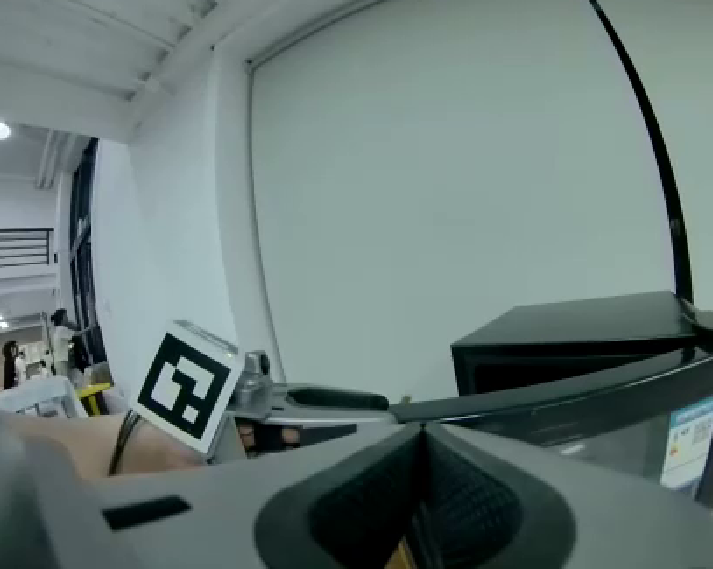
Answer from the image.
<question>How far from the camera would you say point [342, 372] is?</question>
<answer>I'd estimate 45.2 inches.</answer>
<question>Find the distance between point [557, 312] and the camera.</question>
<answer>Its depth is about 16.9 inches.</answer>
<question>What is the distance between the camera and point [529, 132]?</question>
<answer>Around 29.3 inches.</answer>
<question>Estimate depth: point [612, 263].</question>
<answer>25.3 inches from the camera.</answer>
<question>How much further from the lens than point [592, 296] is point [365, 291]?</question>
<answer>The gap is 15.2 inches.</answer>
<question>Please report the distance between the lens and point [529, 191].</question>
<answer>The depth is 30.1 inches.</answer>
<question>Point [529, 191] to point [557, 312], how far?</question>
<answer>About 21.6 inches apart.</answer>
<question>Kindly provide the distance between point [529, 132] and point [592, 296].</question>
<answer>It's about 25.4 inches.</answer>
